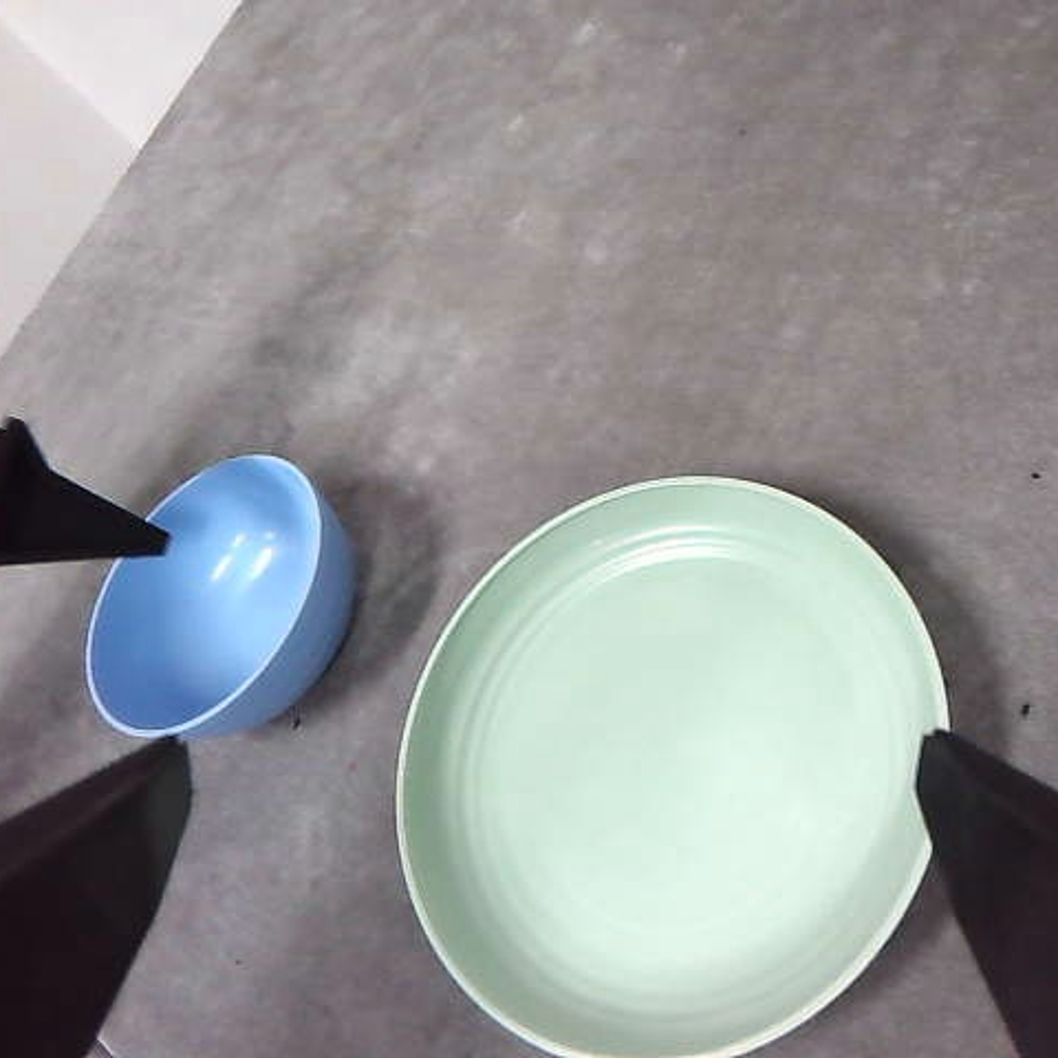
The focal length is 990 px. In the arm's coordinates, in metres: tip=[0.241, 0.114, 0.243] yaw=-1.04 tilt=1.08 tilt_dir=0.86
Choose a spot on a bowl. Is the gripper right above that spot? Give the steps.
Bowl: at (230, 598)
Going straight down, the gripper lands at: (958, 1031)
Error right in the image ≈ -0.298 m
Error up in the image ≈ 0.212 m
Image right, in the arm's axes = (cos(yaw), sin(yaw)) = (cos(-1.04), sin(-1.04)) = (0.506, -0.862)
Image up, in the arm's axes = (-sin(yaw), cos(yaw)) = (0.862, 0.506)
Move = error right · image right + error up · image up = -0.298 · (0.506, -0.862) + 0.212 · (0.862, 0.506) = (0.032, 0.364) m
New position = tip + move = (0.241, 0.114) + (0.032, 0.364) = (0.273, 0.478) m
Length of the move = √(0.032² + 0.364²) = 0.365 m
Lined up (within 0.02 m)? 0.365 ≥ 0.02, so no
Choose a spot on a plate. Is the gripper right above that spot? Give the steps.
Plate: at (668, 761)
Going straight down, the gripper lands at: (958, 1031)
Error right in the image ≈ -0.076 m
Error up in the image ≈ 0.088 m
Image right, in the arm's axes = (cos(yaw), sin(yaw)) = (cos(-1.04), sin(-1.04)) = (0.506, -0.862)
Image up, in the arm's axes = (-sin(yaw), cos(yaw)) = (0.862, 0.506)
Move = error right · image right + error up · image up = -0.076 · (0.506, -0.862) + 0.088 · (0.862, 0.506) = (0.037, 0.110) m
New position = tip + move = (0.241, 0.114) + (0.037, 0.110) = (0.278, 0.224) m
Length of the move = √(0.037² + 0.110²) = 0.116 m
Lined up (within 0.02 m)? 0.116 ≥ 0.02, so no
